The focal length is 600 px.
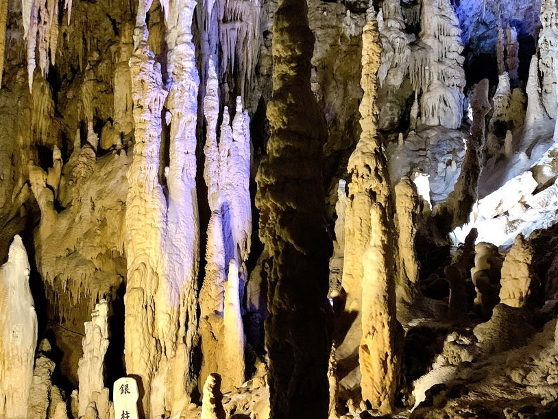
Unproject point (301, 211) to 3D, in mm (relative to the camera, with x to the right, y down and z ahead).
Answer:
(131, 10, 3667)

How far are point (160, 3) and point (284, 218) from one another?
347 inches

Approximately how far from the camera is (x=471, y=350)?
6339 mm

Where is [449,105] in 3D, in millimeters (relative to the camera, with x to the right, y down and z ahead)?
(4172, -2570, 15050)

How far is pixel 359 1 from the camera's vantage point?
48.3ft

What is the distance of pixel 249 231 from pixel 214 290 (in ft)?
6.42

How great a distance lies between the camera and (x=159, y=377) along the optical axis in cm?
899

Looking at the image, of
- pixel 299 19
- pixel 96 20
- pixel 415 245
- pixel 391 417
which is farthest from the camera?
pixel 96 20

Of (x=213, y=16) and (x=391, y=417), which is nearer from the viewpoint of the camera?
(x=391, y=417)

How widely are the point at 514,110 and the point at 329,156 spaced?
4.58m

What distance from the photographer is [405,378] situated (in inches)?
251

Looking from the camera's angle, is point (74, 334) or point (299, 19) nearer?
point (299, 19)

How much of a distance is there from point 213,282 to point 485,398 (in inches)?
189

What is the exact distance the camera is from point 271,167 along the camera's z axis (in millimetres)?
3732

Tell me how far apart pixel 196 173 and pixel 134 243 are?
1851mm

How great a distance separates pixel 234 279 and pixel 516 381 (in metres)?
4.41

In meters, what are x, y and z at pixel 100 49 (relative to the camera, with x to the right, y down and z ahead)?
(-3.84, -3.45, 12.36)

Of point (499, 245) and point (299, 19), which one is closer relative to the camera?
point (299, 19)

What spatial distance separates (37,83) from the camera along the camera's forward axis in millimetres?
12485

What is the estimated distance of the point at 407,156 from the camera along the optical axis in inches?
573

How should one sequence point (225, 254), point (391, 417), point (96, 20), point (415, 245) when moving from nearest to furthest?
point (391, 417) < point (415, 245) < point (225, 254) < point (96, 20)

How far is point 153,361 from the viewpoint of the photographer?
9000mm

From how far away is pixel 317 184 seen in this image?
147 inches
